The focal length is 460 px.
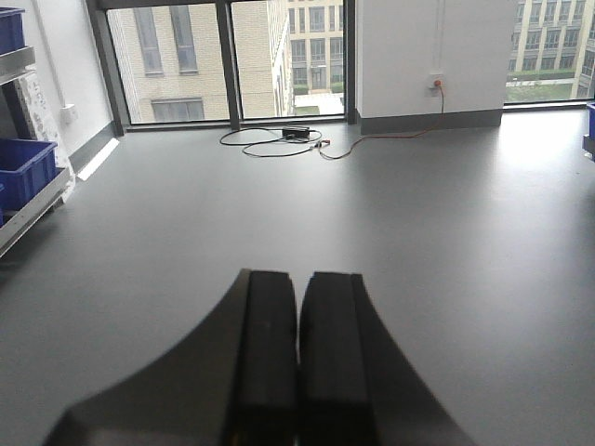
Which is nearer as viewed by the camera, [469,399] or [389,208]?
[469,399]

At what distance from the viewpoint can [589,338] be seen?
4.189 ft

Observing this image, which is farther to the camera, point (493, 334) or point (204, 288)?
point (204, 288)

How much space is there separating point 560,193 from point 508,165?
0.354 metres

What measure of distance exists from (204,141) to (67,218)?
1.117 meters

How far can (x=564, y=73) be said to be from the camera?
3.115 m

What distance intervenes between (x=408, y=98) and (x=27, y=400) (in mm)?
2538

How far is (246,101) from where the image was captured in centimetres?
327.6

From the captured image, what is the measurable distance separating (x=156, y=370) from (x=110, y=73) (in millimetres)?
3381

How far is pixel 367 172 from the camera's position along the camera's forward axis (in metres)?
2.420

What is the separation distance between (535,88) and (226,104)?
2131mm

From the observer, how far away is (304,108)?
329.1 cm

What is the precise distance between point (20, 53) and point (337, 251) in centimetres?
153.1

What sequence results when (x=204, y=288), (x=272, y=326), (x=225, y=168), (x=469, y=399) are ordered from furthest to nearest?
(x=225, y=168), (x=204, y=288), (x=469, y=399), (x=272, y=326)

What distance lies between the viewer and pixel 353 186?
228.5cm

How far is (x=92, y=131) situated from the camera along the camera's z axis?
290.7 cm

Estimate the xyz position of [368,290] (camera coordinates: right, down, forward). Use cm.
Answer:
(27.8, 29.3, 154.1)

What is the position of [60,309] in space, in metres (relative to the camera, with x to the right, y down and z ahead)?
(-0.758, 0.362, 1.573)

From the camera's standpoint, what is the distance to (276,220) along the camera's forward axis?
2.019m

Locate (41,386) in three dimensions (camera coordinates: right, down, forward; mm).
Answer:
(-670, 504, 1279)

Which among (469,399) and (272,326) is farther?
(469,399)

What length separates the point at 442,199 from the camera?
2092 millimetres

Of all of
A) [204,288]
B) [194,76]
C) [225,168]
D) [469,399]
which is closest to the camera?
[469,399]
